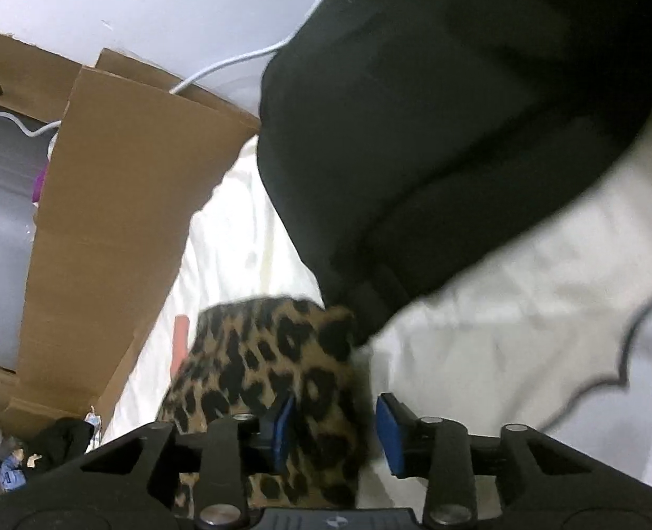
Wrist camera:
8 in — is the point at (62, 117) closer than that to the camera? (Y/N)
N
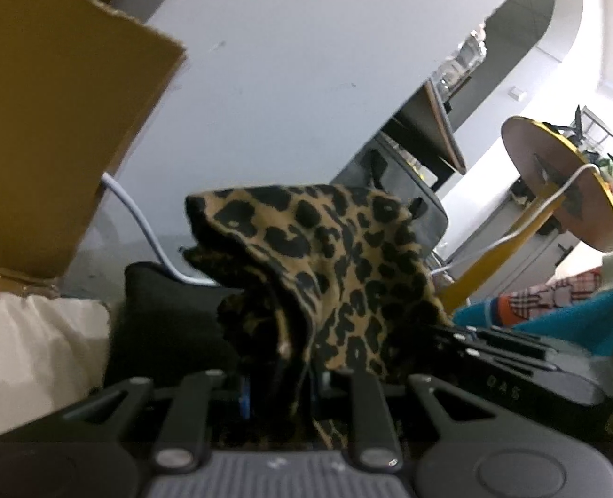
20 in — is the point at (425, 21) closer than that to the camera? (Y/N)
Y
